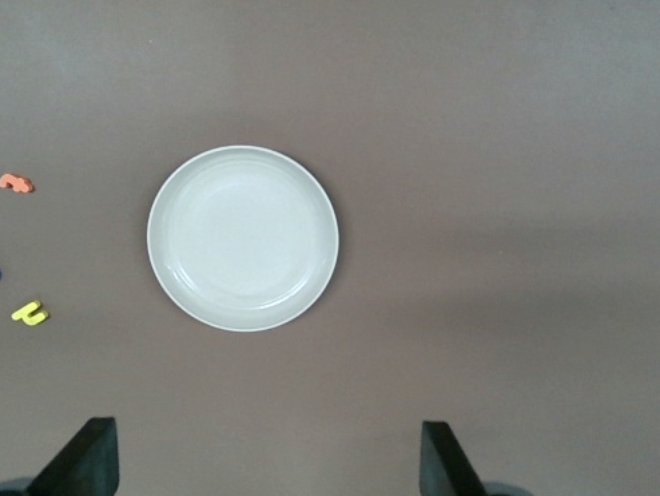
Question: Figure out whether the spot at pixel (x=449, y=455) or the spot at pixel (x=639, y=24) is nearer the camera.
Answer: The spot at pixel (x=449, y=455).

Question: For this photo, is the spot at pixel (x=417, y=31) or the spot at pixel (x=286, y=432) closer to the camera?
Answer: The spot at pixel (x=417, y=31).

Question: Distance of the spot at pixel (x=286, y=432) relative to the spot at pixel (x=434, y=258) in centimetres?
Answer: 27.2 centimeters.

